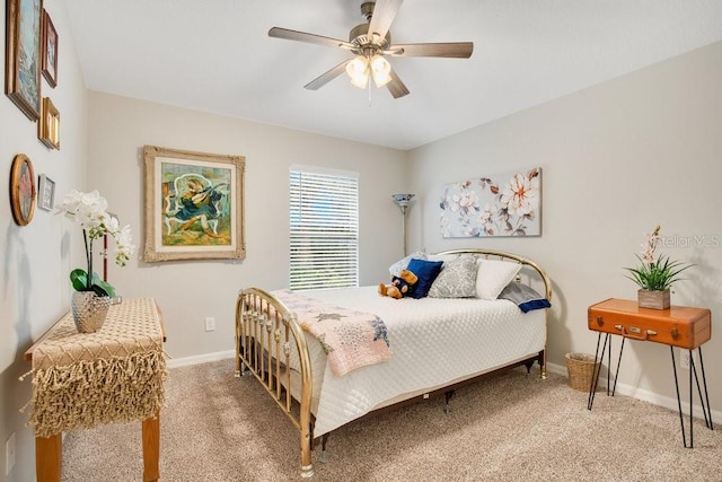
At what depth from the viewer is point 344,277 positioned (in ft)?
14.5

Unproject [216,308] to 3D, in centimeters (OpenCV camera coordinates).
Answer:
(-146, 68, 354)

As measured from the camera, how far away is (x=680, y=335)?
2.04m

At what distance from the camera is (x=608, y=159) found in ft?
9.26

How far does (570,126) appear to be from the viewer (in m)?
3.07

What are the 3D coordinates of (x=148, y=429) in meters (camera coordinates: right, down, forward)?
(-0.87, 0.77, 1.43)

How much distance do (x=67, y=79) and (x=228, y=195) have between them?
5.15 feet

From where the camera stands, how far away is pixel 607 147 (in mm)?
2830

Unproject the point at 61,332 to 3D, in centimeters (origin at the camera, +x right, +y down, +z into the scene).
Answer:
(-128, 39, 150)

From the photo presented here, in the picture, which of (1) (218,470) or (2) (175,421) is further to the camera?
(2) (175,421)

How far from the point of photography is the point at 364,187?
4.53 meters

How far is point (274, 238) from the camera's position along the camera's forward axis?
388 cm

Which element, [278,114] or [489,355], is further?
[278,114]

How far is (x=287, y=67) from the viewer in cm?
267

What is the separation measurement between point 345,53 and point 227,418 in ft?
8.66

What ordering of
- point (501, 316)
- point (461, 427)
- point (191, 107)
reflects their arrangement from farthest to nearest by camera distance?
point (191, 107), point (501, 316), point (461, 427)

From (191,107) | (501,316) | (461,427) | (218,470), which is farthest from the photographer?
(191,107)

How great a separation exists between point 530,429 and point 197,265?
3090mm

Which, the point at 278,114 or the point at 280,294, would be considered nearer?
the point at 280,294

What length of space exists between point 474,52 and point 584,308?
2262 mm

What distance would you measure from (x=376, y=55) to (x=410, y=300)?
182cm

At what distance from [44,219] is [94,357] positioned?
0.85 metres

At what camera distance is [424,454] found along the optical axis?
194 centimetres
